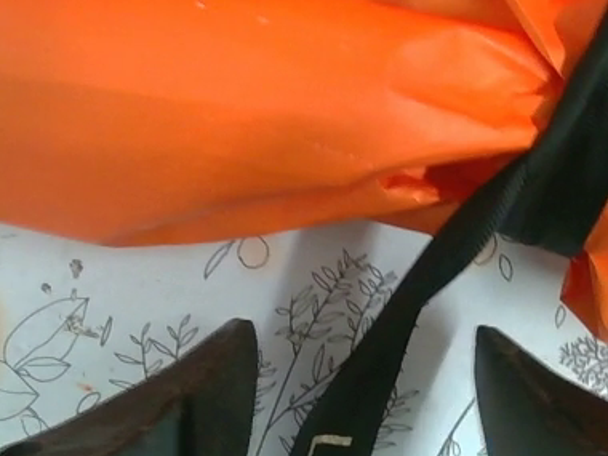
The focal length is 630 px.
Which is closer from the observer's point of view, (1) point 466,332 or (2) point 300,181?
(2) point 300,181

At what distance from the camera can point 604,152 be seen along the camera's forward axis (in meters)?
0.114

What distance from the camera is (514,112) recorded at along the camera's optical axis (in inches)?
4.40

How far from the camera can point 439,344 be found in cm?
16.1

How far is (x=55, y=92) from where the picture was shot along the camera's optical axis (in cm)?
10.2

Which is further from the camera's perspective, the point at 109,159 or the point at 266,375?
the point at 266,375

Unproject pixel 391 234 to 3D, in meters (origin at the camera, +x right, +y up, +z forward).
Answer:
(0.023, -0.002, 0.162)

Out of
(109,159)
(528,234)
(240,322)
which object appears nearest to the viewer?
(109,159)

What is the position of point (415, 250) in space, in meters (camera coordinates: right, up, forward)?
(0.029, -0.006, 0.162)

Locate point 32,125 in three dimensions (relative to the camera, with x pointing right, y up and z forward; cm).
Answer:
(-4.3, 1.6, 10.5)

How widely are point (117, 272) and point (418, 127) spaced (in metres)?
0.092

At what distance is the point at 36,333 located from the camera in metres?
0.165

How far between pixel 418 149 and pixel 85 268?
97 millimetres

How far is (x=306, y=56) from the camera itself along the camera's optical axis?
103mm

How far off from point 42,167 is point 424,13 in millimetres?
70

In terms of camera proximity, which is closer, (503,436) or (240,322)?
(503,436)

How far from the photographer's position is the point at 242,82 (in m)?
0.102

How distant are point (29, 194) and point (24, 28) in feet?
0.092

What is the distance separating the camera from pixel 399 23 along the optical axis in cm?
10.7

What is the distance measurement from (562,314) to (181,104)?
11.3 centimetres

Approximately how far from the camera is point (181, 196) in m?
0.111

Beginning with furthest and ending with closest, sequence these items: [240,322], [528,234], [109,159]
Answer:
[240,322] → [528,234] → [109,159]

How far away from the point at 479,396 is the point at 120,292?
0.093 meters
